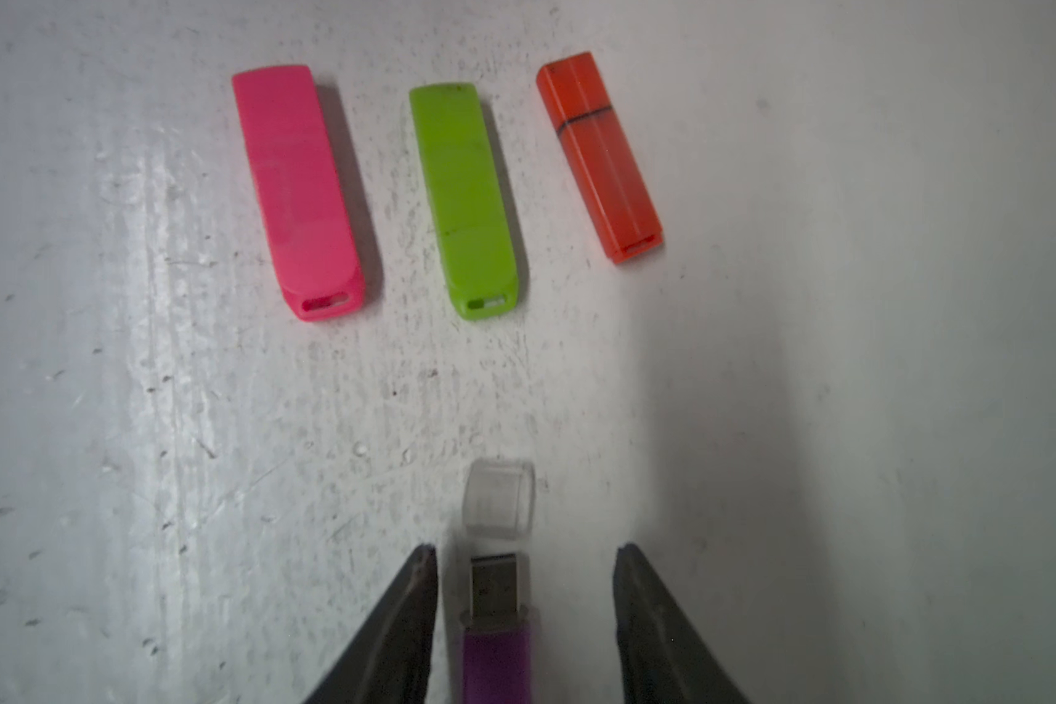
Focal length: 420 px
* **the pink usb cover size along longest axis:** 2.3 inches
